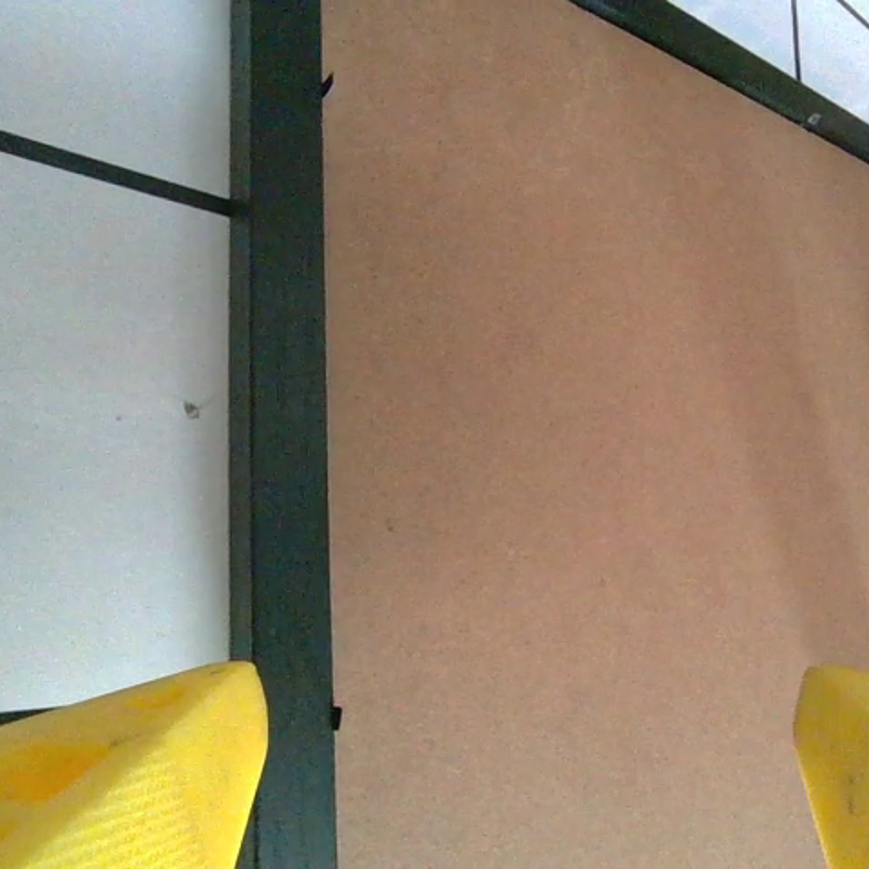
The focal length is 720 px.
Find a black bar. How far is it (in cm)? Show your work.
Pixel: (279, 524)
Opposite edges: (231, 435), (327, 433)
Span in the image = √((327 - 231)² + (435 - 433)²) = 96 px
Real span ≈ 1.9 cm
Depth = focal length × real span / span in the image = 720 × 1.9 / 96 = 14.2 cm
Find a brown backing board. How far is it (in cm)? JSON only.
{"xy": [645, 466], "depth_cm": 21.7}
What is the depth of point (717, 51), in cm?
25.2
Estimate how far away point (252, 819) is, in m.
0.129
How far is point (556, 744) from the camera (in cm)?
18.3
